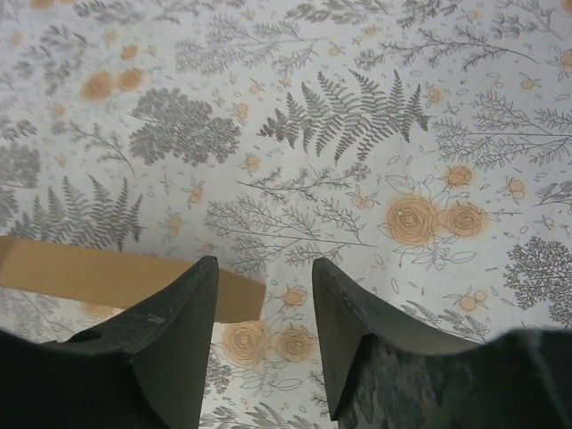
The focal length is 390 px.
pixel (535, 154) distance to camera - 13.1 inches
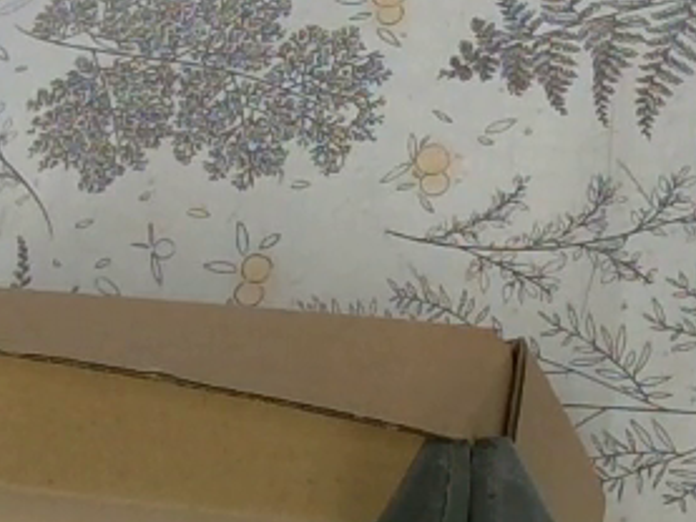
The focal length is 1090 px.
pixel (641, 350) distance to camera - 11.2 inches
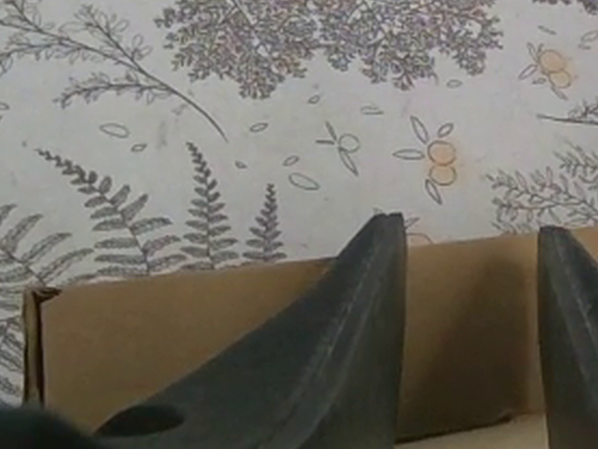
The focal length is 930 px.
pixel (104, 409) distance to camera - 5.6 inches
